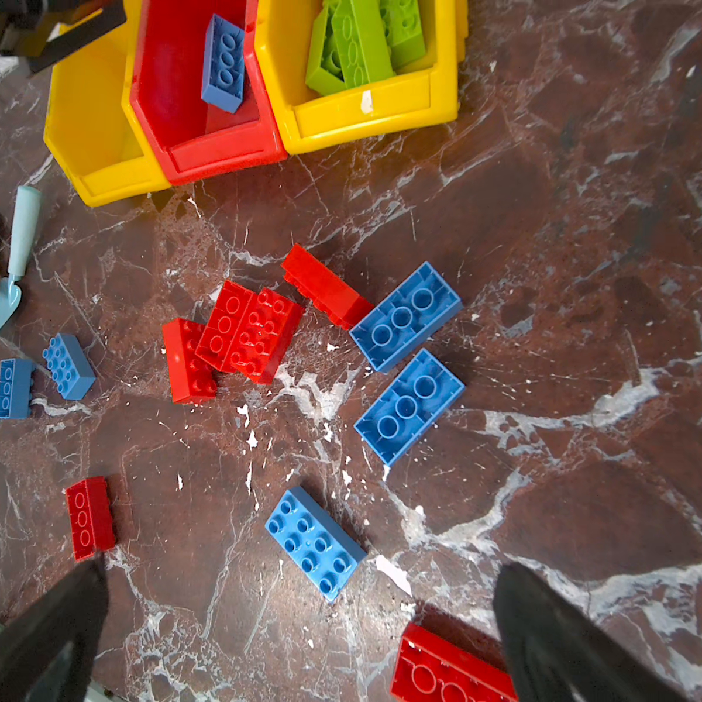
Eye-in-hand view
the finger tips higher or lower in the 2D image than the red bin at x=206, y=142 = lower
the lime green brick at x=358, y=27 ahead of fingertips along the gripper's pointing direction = 25.8 cm
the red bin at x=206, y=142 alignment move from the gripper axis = 7.5 cm to the left and 8.7 cm up
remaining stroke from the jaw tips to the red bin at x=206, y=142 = 29.5 cm
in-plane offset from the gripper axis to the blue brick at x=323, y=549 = 1.7 cm to the right and 13.3 cm down
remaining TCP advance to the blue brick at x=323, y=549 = 11.4 cm
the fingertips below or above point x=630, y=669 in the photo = above
